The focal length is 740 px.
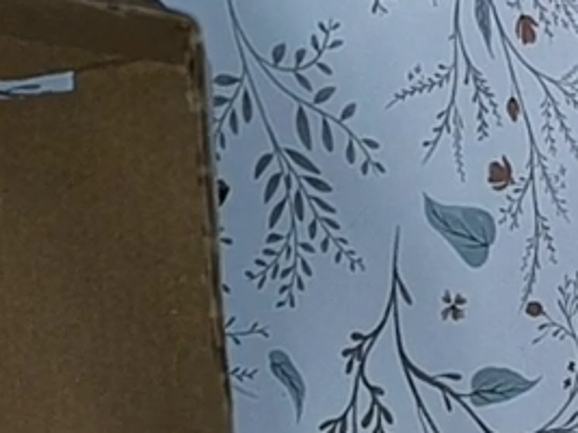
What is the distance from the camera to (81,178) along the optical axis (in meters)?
0.140

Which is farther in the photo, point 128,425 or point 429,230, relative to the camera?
point 429,230

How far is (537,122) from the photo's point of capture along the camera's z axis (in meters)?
0.264

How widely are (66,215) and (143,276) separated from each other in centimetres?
2.5

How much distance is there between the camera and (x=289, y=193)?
0.226 m

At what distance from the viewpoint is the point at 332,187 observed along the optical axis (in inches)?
9.12

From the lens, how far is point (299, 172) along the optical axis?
0.227 m

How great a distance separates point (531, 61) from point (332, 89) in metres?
0.085

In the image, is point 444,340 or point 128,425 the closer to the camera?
point 128,425

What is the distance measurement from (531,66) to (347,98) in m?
0.080

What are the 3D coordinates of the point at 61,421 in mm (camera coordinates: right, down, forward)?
(-49, 46, 153)

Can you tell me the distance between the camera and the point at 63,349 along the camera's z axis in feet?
0.490

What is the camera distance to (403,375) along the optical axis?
0.802 feet

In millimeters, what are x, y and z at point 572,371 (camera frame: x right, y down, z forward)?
(113, 62, 275)

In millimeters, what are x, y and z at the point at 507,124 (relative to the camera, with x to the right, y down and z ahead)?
(79, -32, 258)

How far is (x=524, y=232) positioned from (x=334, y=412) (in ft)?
0.312

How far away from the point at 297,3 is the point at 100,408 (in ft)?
0.459

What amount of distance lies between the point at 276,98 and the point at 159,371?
0.114m

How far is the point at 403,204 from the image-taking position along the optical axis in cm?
24.2

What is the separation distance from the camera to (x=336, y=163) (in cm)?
23.2
